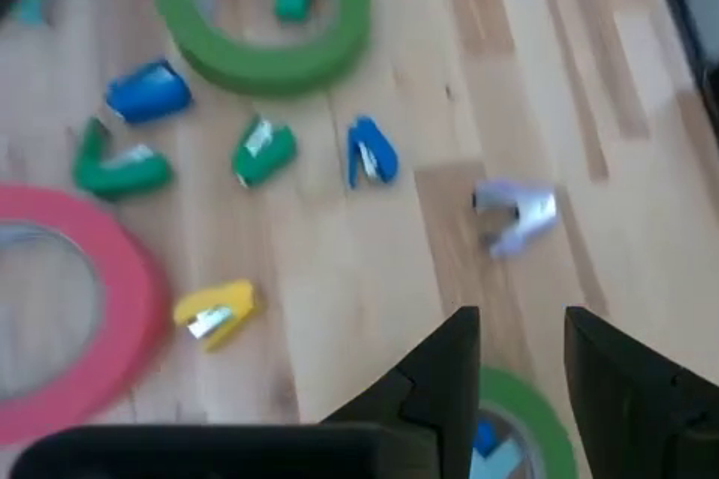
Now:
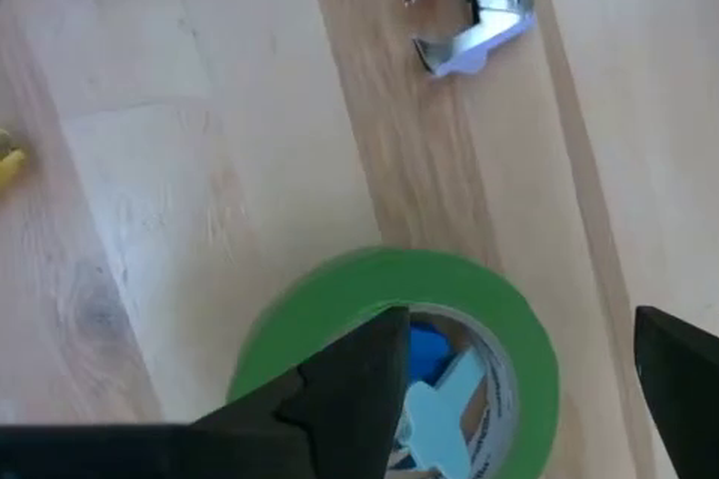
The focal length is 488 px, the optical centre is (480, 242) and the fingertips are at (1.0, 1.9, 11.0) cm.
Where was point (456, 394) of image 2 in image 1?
[499, 467]
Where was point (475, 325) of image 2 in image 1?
[514, 421]
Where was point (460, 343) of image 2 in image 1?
[504, 433]
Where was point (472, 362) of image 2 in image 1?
[512, 447]
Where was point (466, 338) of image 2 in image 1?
[509, 432]
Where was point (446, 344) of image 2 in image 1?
[494, 433]
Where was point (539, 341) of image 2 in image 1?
[560, 436]
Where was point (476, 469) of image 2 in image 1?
out of view
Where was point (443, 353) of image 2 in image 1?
[492, 439]
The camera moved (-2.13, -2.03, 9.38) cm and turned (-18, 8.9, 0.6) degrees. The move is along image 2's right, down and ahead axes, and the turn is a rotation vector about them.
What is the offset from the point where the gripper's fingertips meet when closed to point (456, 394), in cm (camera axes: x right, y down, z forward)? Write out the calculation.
Same point in image 1: (499, 467)
Lens distortion: small
With the camera's turn undone = (499, 467) rotated by (18, -8.9, -0.6) degrees = (425, 300)
Disparity in y = 300 - 394 = -94 px
Pixels from centre = 300 - 242 = 58 px
Depth = (focal length * move down - pixels from centre * move ahead) / disparity = (488 * (-2.03) - 58 * 9.38) / (-94) = (-990.64 - 544.04) / (-94) = -1534.68 / (-94) = 16.3 cm
Right of the camera = (x - centre x) * depth / focal length = (456 - 480) * 16.3 / 488 = -0.8 cm
Down from the camera = (y - centre y) * depth / focal length = (394 - 242) * 16.3 / 488 = 5.1 cm
From the fingertips = (right, down, depth) - fingertips = (-0.8, 5.1, 16.3) - (1.0, 1.9, 11.0) = (-1.8, 3.2, 5.3) cm
Between the fingers? no
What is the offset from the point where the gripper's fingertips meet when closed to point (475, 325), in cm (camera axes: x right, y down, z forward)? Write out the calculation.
Same point in image 1: (514, 421)
Lens distortion: small
With the camera's turn undone = (514, 421) rotated by (18, -8.9, -0.6) degrees = (439, 260)
Disparity in y = 260 - 325 = -65 px
Pixels from centre = 260 - 242 = 18 px
Depth = (focal length * move down - pixels from centre * move ahead) / disparity = (488 * (-2.03) - 18 * 9.38) / (-65) = (-990.64 - 168.84) / (-65) = -1159.48 / (-65) = 17.8 cm
Right of the camera = (x - centre x) * depth / focal length = (475 - 480) * 17.8 / 488 = -0.2 cm
Down from the camera = (y - centre y) * depth / focal length = (325 - 242) * 17.8 / 488 = 3.0 cm
From the fingertips = (right, down, depth) - fingertips = (-0.2, 3.0, 17.8) - (1.0, 1.9, 11.0) = (-1.2, 1.1, 6.8) cm
Between the fingers? no
